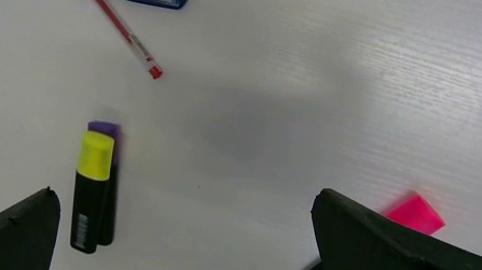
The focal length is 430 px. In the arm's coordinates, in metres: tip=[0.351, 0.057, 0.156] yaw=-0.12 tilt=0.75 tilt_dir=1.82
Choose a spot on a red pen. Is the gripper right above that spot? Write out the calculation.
Red pen: pixel (100, 1)
Spot straight below the gripper: (263, 129)
Gap right in the image ≈ -0.126 m
Gap up in the image ≈ 0.096 m
Image right, in the arm's axes = (cos(yaw), sin(yaw)) = (cos(-0.12), sin(-0.12)) = (0.993, -0.120)
Image up, in the arm's axes = (-sin(yaw), cos(yaw)) = (0.120, 0.993)
Move = gap right * image right + gap up * image up = -0.126 * (0.993, -0.120) + 0.096 * (0.120, 0.993) = (-0.114, 0.110) m
Goal = tip + move = (0.351, 0.057) + (-0.114, 0.110) = (0.237, 0.167) m
Length of the move = sqrt((-0.114)^2 + 0.110^2) = 0.158 m
Lined up (within 0.02 m)? 0.158 >= 0.02, so no
